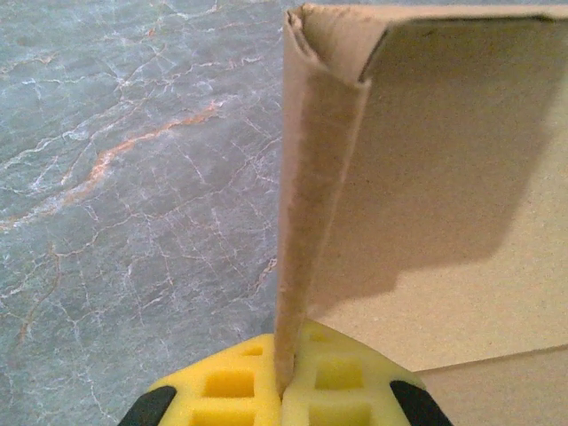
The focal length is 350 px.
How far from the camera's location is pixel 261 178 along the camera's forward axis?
7.70 inches

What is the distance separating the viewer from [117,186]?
18.3 cm

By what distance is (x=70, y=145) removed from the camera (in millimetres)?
193

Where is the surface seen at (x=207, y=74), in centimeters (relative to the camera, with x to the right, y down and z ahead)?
(-4.8, -9.2, 23.2)

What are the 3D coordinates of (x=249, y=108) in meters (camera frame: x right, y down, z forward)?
(-0.019, -0.067, 0.221)

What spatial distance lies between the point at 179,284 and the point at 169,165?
0.069 meters

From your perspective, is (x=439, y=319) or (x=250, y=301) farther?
(x=250, y=301)

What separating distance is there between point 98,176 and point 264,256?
0.324 feet

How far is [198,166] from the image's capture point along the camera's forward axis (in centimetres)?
19.5

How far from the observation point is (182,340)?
150 millimetres

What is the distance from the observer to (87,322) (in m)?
0.150

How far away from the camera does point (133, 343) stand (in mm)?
147

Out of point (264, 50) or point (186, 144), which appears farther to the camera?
point (264, 50)

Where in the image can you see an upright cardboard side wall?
[315,204]

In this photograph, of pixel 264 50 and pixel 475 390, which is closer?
pixel 475 390

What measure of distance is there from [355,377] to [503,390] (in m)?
0.112

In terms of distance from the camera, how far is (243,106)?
22.1 centimetres
